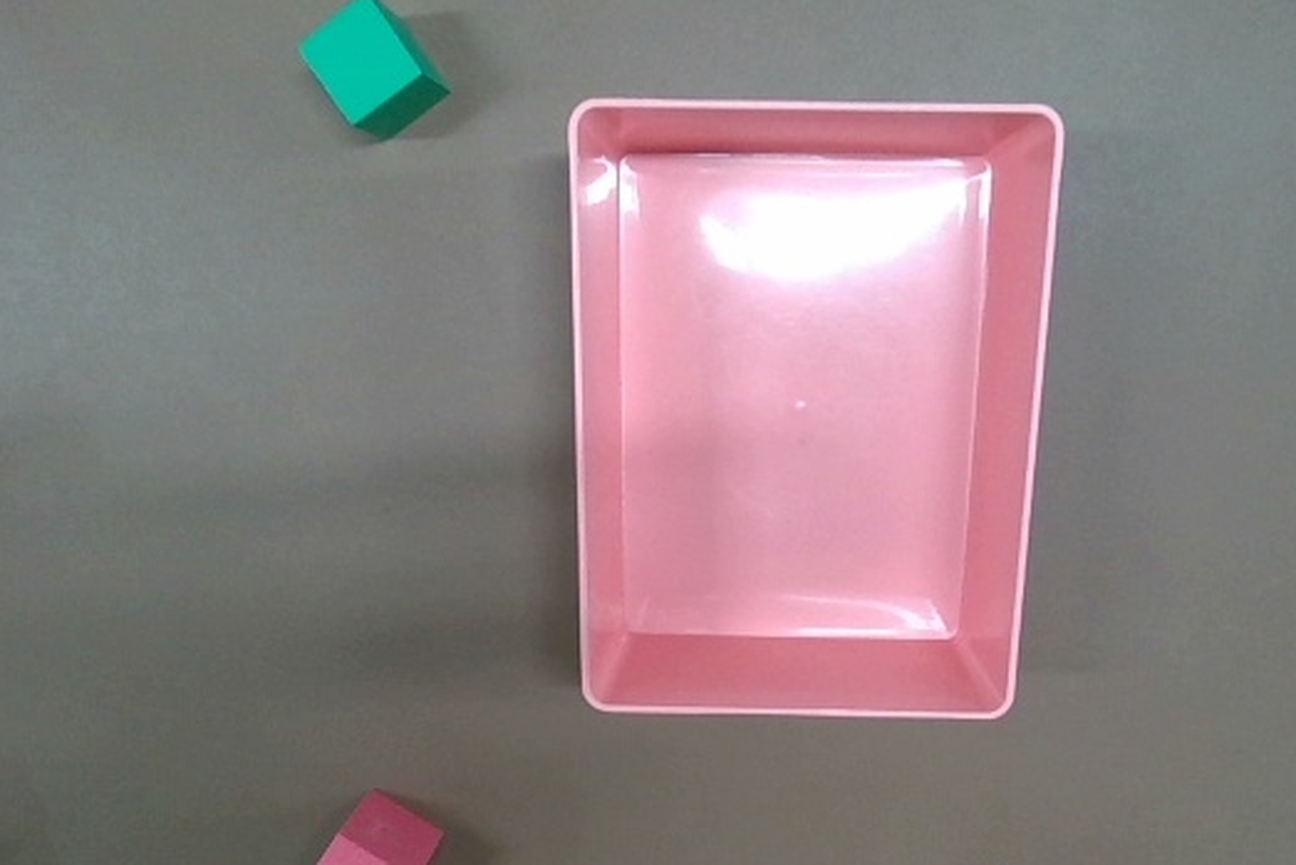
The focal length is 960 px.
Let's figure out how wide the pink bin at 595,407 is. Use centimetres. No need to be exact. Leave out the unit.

24

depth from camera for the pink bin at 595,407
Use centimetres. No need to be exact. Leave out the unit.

53

